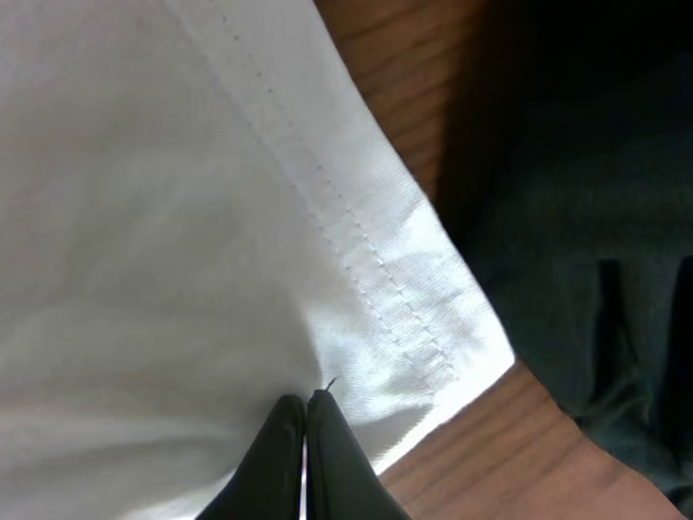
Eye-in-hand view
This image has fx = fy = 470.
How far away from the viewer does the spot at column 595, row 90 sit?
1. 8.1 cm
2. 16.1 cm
1

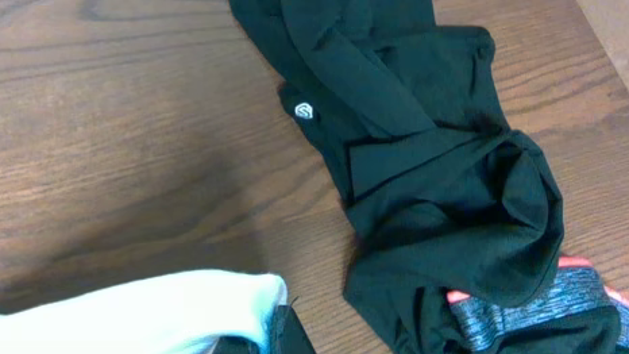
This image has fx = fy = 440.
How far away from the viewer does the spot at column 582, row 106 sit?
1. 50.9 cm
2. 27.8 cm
1

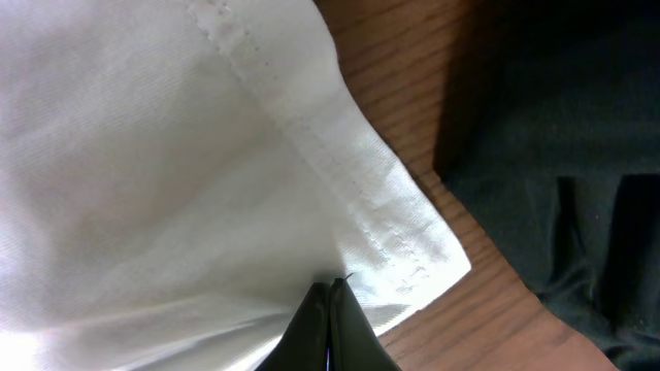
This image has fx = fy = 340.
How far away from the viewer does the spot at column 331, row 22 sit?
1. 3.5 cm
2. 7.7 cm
2

